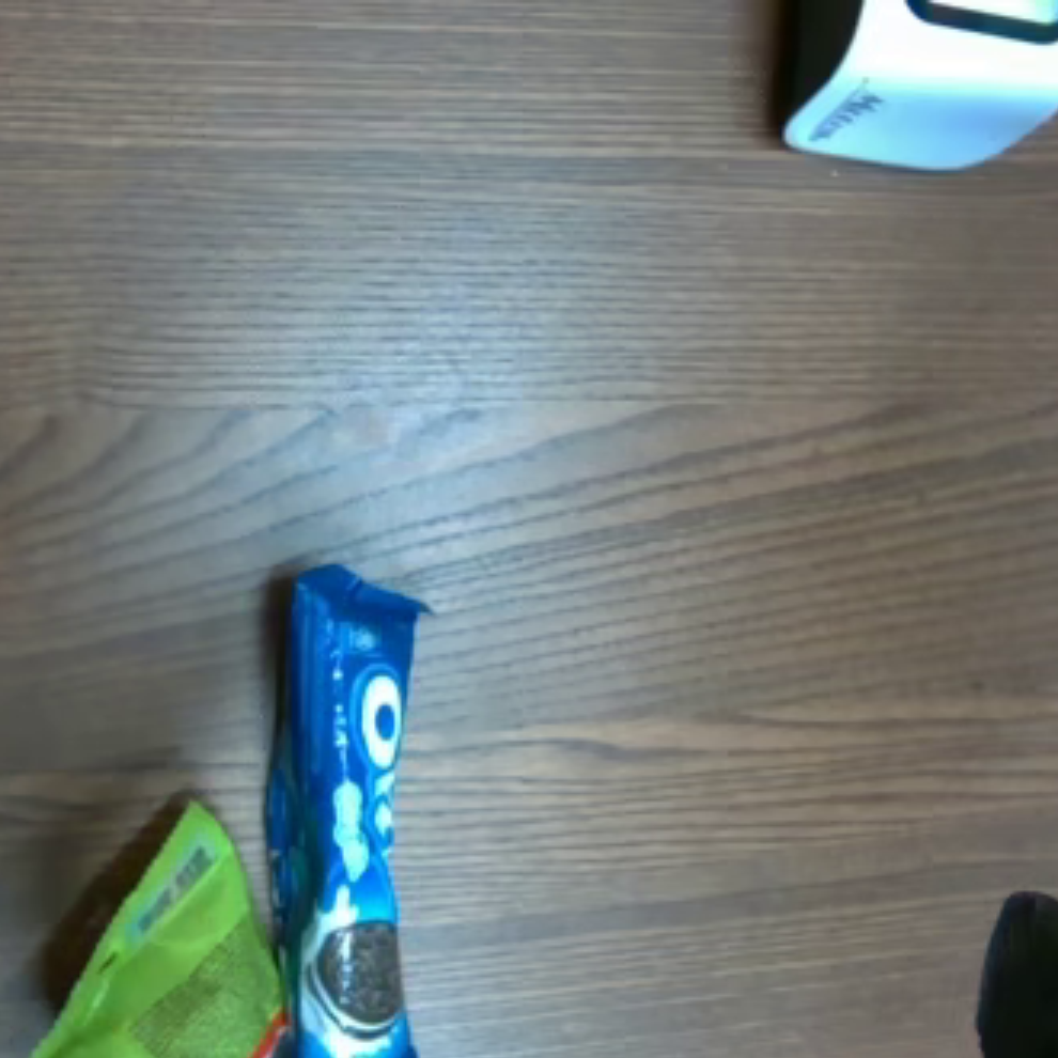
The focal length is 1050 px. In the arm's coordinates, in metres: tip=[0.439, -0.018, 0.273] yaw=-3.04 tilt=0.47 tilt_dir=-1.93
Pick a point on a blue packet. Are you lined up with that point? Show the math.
Blue packet: at (351, 620)
Where the gripper would land: (249, 645)
Offset right in the picture ≈ 0.029 m
Offset up in the picture ≈ 0.011 m
Picture right, in the arm's axes = (cos(yaw), sin(yaw)) = (cos(-3.04), sin(-3.04)) = (-0.995, -0.101)
Picture up, in the arm's axes = (-sin(yaw), cos(yaw)) = (0.101, -0.995)
Move = offset right × picture right + offset up × picture up = 0.029 × (-0.995, -0.101) + 0.011 × (0.101, -0.995) = (-0.028, -0.014) m
Goal = tip + move = (0.439, -0.018) + (-0.028, -0.014) = (0.411, -0.032) m
Distance to move = √((-0.028)² + (-0.014)²) = 0.031 m
Lined up (within 0.02 m)? 0.031 ≥ 0.02, so no
